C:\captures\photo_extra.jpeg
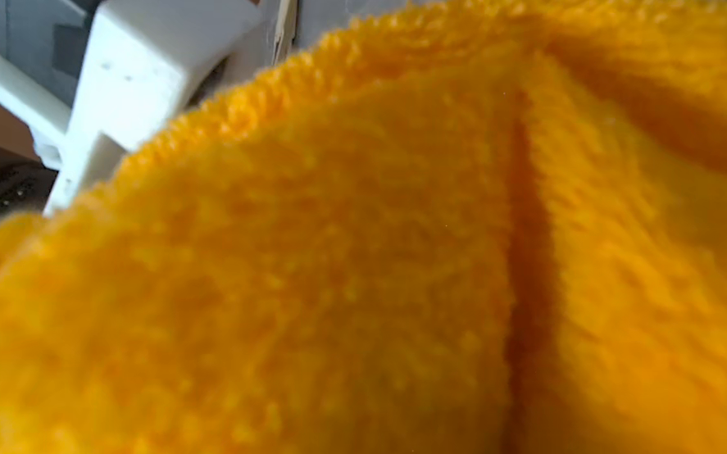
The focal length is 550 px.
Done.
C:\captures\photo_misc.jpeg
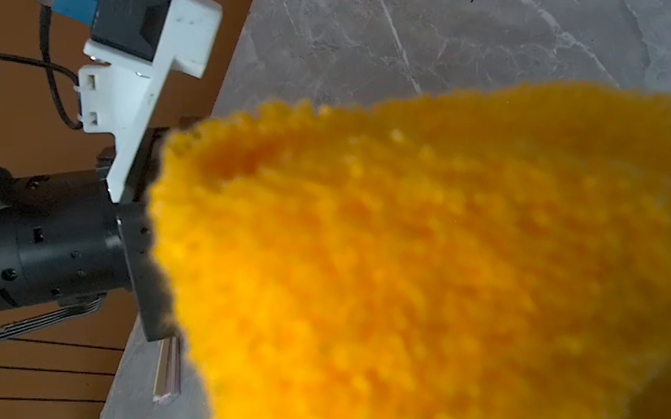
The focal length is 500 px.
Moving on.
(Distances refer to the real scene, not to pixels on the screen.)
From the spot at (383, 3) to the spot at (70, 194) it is 0.404 meters.
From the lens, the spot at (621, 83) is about 0.318 meters away.
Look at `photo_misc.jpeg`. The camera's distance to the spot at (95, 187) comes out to 0.250 meters.
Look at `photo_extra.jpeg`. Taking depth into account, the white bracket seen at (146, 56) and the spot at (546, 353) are 0.090 meters apart.
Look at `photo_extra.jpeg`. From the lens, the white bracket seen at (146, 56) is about 0.108 meters away.
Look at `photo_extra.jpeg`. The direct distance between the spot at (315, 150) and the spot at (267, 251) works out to 0.011 meters.
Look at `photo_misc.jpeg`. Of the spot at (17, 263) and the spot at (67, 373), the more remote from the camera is the spot at (67, 373).
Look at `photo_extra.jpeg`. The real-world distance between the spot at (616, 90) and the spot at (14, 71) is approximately 0.124 meters.
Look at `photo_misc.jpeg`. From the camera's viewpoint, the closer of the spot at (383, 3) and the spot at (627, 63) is the spot at (627, 63).
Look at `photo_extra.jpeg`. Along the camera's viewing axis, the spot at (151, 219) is 0.053 meters out.
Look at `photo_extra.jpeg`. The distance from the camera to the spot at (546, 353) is 0.061 meters.
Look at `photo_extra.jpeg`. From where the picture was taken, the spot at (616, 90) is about 0.065 meters away.
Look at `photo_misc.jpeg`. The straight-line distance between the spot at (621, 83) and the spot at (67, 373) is 0.798 meters.
